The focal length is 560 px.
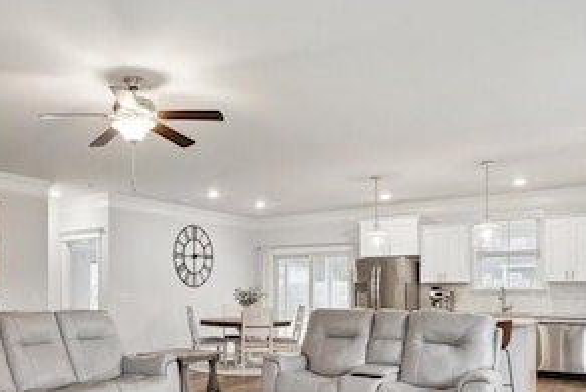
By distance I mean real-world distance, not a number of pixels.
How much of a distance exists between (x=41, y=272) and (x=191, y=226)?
10.5 feet

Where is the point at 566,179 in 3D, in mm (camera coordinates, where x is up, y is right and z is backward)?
(122, 3281, -7815)

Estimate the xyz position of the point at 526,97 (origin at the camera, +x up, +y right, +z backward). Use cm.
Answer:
(65, 157, -445)

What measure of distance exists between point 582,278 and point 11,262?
23.9ft

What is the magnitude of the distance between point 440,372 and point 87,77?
343 cm

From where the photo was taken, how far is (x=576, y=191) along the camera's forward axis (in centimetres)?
840

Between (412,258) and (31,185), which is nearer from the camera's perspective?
(31,185)

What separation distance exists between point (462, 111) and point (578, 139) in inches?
65.4

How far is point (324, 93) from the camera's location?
4.06 meters

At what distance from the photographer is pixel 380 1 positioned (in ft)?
9.39

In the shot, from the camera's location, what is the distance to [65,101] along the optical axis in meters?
3.88

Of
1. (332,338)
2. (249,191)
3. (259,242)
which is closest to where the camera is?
(332,338)

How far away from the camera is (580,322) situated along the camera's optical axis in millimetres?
7831

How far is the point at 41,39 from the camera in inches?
115

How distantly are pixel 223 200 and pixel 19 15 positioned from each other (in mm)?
5948

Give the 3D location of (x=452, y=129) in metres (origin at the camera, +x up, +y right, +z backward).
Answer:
(0.52, 1.28, -5.18)

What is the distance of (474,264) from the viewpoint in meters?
8.85

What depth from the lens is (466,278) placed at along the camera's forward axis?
8.81m

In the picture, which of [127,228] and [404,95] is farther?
[127,228]

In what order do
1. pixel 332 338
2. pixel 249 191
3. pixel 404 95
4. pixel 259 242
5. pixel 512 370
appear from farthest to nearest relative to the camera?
pixel 259 242 → pixel 249 191 → pixel 512 370 → pixel 332 338 → pixel 404 95

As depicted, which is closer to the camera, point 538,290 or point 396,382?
point 396,382

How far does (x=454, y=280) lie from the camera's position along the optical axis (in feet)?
29.1

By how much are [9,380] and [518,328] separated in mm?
5058
